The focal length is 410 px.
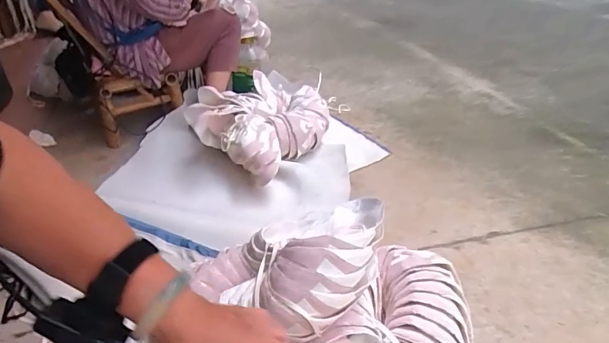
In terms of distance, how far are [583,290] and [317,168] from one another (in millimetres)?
785

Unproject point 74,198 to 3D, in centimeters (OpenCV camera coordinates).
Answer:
(-18.2, 2.1, 32.7)

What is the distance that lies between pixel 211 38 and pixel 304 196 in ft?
2.45

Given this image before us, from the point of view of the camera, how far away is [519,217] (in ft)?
3.94

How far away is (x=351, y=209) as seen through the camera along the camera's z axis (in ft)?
2.67

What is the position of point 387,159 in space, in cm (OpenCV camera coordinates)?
(29.8, -4.3, 148.1)

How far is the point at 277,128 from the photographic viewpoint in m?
1.34

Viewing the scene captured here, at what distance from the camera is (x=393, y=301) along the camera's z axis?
0.80 metres

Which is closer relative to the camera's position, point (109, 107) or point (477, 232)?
point (477, 232)

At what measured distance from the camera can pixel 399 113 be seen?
69.64 inches

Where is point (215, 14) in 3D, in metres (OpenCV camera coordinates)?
(-0.326, -0.578, 1.520)

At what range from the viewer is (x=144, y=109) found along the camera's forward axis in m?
1.50

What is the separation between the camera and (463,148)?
159.1 cm

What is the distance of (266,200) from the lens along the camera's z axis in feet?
4.11

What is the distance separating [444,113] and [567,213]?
0.68 metres

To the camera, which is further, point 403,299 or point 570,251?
point 570,251

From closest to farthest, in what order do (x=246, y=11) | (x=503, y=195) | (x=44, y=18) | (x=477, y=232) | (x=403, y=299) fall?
(x=403, y=299) < (x=477, y=232) < (x=503, y=195) < (x=246, y=11) < (x=44, y=18)

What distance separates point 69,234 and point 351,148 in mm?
1238

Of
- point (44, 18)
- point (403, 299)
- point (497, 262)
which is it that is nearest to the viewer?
point (403, 299)

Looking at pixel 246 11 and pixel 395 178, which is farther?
pixel 246 11

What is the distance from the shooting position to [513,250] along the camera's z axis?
109.4 centimetres

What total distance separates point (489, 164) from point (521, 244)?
44.0 centimetres

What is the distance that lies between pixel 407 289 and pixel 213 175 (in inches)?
31.23
